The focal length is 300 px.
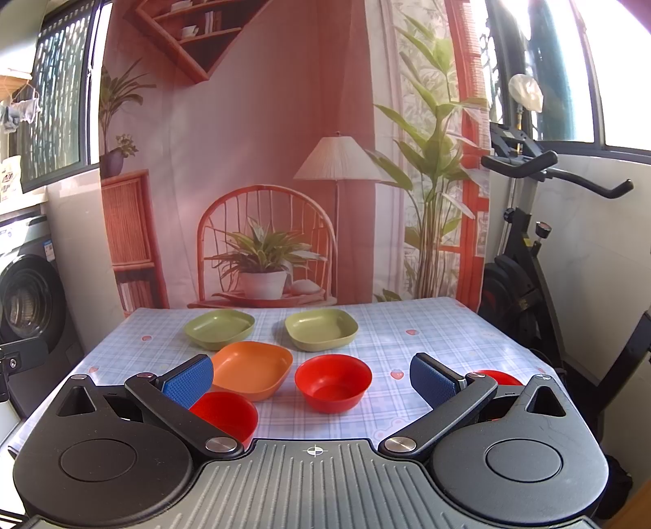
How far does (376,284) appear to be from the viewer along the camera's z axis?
92.9cm

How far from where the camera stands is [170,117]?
0.72m

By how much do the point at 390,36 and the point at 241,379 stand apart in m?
0.97

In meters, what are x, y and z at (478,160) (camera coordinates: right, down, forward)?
(0.518, -0.385, 0.783)

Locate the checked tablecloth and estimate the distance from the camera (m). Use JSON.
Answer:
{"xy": [407, 350], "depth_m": 0.585}

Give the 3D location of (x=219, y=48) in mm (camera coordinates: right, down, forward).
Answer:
(-263, -677, 650)

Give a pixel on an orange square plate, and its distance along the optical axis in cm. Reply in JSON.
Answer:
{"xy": [253, 368], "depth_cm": 54.3}

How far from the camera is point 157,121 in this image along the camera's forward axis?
0.72 metres

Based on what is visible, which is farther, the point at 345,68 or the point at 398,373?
the point at 345,68

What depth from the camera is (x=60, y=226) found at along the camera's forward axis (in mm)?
1166

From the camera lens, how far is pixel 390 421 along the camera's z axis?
41.1 centimetres

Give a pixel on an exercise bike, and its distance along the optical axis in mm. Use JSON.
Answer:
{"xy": [529, 260], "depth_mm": 785}

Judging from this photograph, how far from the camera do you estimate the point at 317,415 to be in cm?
43.5

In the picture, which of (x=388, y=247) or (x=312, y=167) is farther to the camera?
(x=388, y=247)

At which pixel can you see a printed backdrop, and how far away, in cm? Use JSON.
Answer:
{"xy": [285, 183], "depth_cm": 80.3}

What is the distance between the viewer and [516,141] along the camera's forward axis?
0.79m

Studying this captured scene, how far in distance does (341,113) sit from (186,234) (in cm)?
56.3

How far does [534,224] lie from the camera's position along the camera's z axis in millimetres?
847

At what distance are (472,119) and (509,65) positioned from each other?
0.82 metres

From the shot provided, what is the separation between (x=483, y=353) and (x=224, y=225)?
29.14 inches
